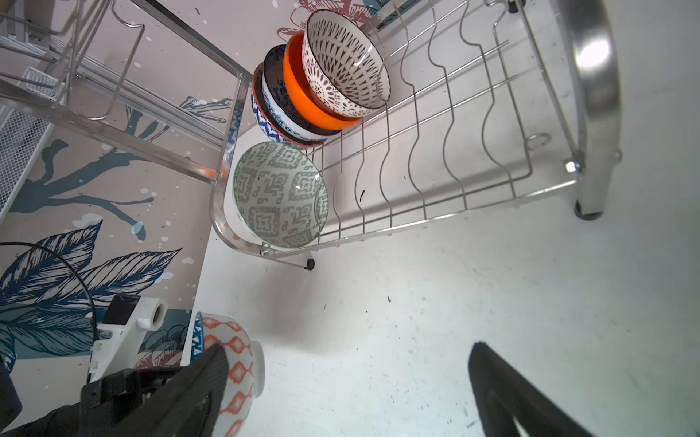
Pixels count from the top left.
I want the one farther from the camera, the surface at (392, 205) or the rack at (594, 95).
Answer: surface at (392, 205)
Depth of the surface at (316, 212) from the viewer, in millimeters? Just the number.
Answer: 320
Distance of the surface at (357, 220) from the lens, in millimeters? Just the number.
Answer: 333
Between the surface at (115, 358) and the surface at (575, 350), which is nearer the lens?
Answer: surface at (575, 350)
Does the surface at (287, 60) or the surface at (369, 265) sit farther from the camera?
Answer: surface at (369, 265)
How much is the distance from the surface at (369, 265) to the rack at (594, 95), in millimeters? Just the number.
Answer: 238
